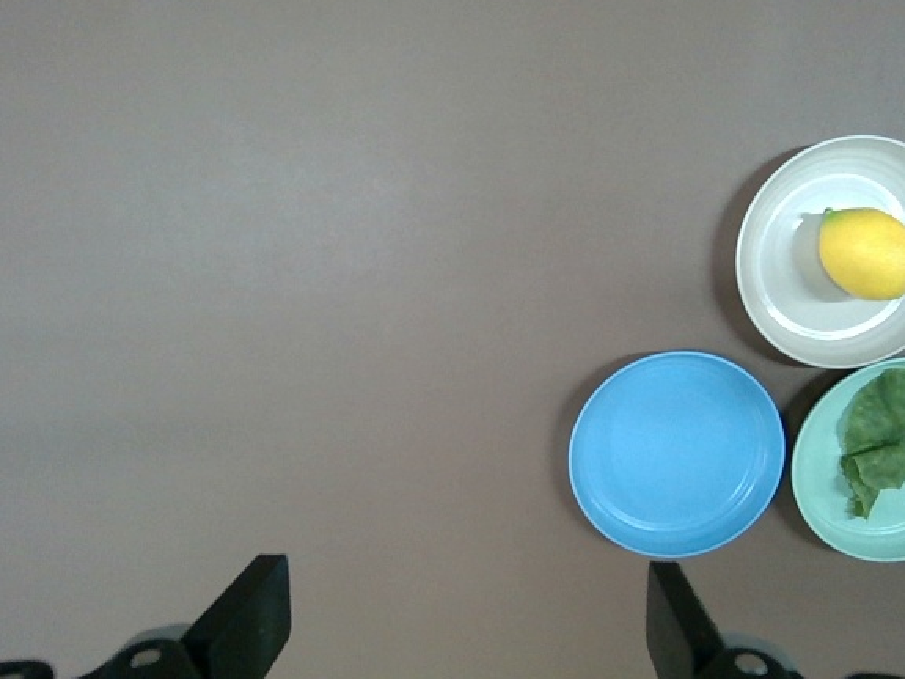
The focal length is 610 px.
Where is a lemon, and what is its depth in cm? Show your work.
Pixel: (871, 255)
Opposite edges: (870, 208), (870, 299)
Size in pixels = 299 − 208 = 91 px
Physical size ≈ 7.4 cm
Depth = focal length × physical size / size in pixels = 610 × 7.4 / 91 = 49.6 cm
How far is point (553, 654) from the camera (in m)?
0.620
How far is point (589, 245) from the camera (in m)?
0.543
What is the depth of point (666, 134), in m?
0.524
